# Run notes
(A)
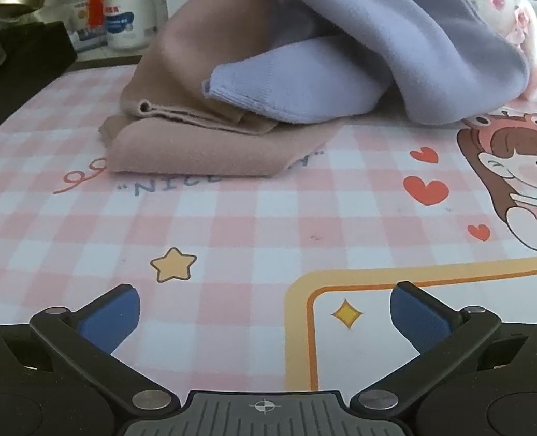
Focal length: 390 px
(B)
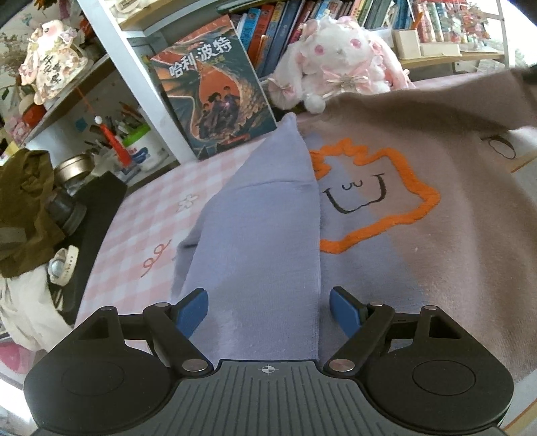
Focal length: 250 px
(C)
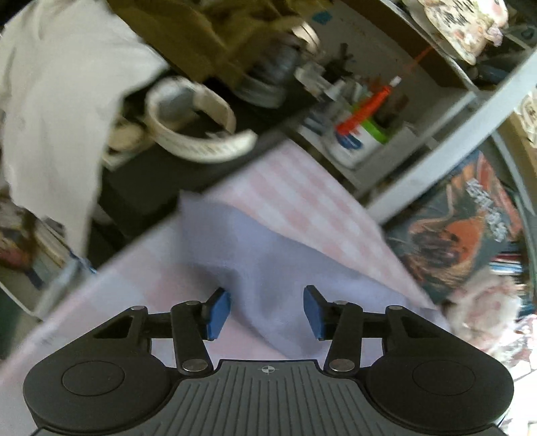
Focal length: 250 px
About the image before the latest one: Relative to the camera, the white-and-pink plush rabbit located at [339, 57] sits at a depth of 31.6 cm.
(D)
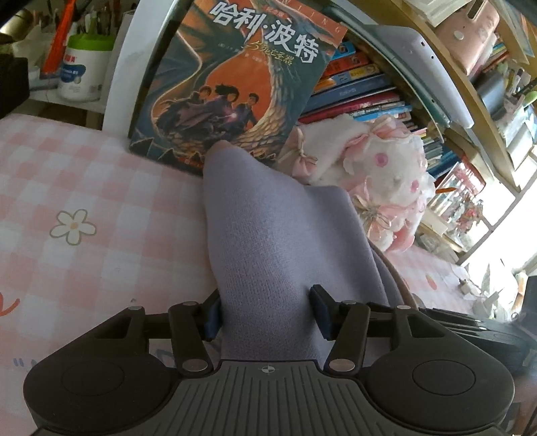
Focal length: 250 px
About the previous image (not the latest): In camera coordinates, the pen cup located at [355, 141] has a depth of 39.6 cm.
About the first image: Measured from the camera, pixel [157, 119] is 27.3 cm away.
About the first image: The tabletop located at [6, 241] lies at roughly 21.8 cm from the camera.
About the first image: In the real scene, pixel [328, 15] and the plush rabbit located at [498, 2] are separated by 21.8 cm, point to point.
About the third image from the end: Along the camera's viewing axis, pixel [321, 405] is 4.6 cm out.
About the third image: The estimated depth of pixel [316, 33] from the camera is 48.3 cm.
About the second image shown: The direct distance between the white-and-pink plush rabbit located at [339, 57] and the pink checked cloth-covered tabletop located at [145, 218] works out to 41.9 cm.
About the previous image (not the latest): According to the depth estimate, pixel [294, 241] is 23.5 cm from the camera.
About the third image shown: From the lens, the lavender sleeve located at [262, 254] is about 19.8 cm away.
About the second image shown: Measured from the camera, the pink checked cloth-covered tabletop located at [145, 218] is 39.1 cm away.
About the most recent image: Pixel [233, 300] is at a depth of 12.1 cm.
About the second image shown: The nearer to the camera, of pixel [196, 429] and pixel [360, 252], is pixel [196, 429].
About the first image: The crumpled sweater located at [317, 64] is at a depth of 29.0 cm.
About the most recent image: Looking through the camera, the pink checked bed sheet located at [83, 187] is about 17.6 cm away.
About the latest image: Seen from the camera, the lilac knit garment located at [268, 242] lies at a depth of 14.5 cm.
